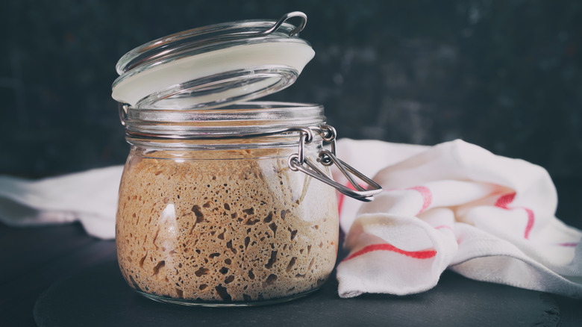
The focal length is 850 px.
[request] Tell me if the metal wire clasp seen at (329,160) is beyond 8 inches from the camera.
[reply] Yes
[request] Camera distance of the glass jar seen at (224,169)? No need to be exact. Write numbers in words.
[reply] Sixteen inches
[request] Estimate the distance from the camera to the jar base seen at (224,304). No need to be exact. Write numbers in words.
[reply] Sixteen inches
